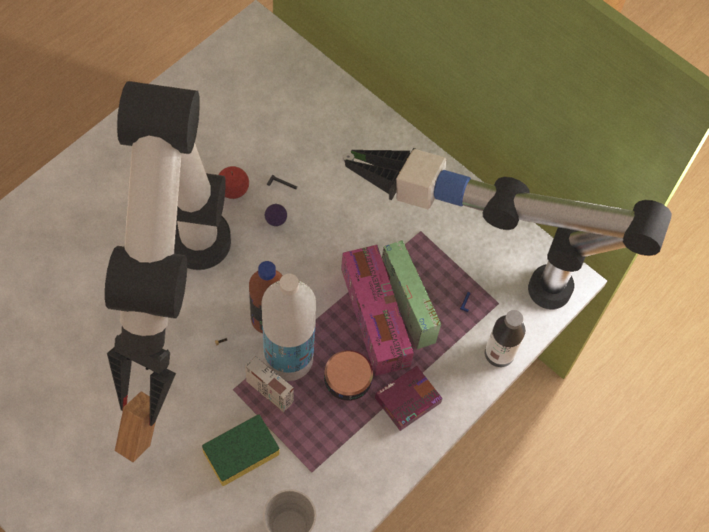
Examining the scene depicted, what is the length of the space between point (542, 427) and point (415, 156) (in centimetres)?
93.7

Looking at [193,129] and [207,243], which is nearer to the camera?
[193,129]

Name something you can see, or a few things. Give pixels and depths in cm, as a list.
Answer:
- box (410, 295): 210.5 cm
- block (135, 428): 180.9 cm

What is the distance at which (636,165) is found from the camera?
203.8 centimetres

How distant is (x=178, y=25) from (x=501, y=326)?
1.554 meters

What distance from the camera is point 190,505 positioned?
2007mm

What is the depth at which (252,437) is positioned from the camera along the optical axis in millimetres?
2029

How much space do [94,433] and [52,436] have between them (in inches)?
2.81

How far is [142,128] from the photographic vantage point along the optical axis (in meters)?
1.627

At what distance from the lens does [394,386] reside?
2.090 m

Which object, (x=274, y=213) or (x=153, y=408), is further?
(x=274, y=213)

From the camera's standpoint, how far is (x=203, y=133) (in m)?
2.337

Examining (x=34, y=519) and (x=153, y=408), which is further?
(x=34, y=519)

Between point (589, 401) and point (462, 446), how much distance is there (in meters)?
0.323

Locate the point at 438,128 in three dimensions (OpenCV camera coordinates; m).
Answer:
(0.171, -0.280, 2.434)

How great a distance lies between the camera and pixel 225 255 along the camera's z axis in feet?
7.245

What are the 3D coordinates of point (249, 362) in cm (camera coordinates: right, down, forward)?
(-18.1, 16.5, 204.7)

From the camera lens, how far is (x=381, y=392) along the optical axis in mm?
2084
